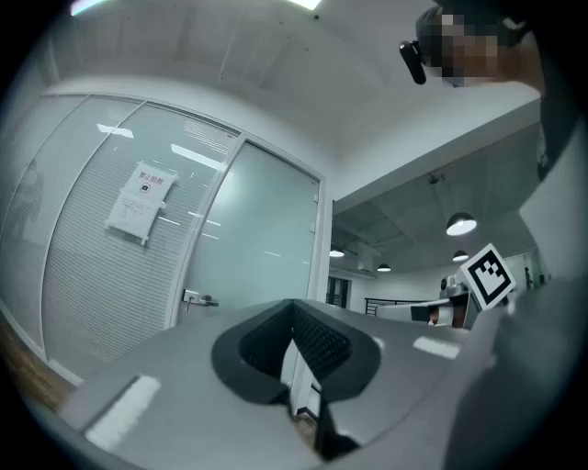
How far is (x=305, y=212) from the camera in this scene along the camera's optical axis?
1.113 m

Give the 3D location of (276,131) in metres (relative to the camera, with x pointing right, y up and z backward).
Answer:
(-0.172, 0.951, -1.108)

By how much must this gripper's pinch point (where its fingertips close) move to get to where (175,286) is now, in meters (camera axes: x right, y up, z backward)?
(-0.604, -0.210, -0.431)

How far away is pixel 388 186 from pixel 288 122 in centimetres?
117.9

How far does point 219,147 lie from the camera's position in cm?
82.5

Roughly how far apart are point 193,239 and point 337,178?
1.367 metres

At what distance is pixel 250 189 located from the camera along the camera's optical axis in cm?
90.6

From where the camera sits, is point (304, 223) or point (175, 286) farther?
point (304, 223)

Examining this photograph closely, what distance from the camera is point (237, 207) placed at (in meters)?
0.835

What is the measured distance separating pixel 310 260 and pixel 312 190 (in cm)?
62.3

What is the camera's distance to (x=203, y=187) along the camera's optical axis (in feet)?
2.386

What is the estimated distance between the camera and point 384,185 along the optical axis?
970 millimetres

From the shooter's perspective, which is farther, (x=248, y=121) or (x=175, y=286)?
(x=248, y=121)

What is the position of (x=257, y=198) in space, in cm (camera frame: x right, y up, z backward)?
(-25.5, 24.5, -92.2)

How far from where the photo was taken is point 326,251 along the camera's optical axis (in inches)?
42.42

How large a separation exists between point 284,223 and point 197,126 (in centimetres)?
100.8

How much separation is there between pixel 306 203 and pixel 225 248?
719 mm

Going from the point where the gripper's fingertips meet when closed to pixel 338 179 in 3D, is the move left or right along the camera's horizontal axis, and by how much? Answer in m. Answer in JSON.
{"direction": "right", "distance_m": 0.445}

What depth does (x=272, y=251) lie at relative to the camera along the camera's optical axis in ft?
2.933

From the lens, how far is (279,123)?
1166 millimetres

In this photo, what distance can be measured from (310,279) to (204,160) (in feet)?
3.630

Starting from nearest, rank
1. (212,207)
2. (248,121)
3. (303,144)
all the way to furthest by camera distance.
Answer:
(212,207), (248,121), (303,144)

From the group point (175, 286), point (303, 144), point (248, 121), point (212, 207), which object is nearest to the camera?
point (175, 286)

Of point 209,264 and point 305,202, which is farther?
point 305,202

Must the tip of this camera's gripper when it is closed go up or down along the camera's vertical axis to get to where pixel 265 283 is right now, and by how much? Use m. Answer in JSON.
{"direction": "down", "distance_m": 0.252}

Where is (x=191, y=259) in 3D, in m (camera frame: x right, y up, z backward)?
(-0.542, -0.133, -0.627)

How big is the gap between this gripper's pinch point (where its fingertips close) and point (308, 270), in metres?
0.924
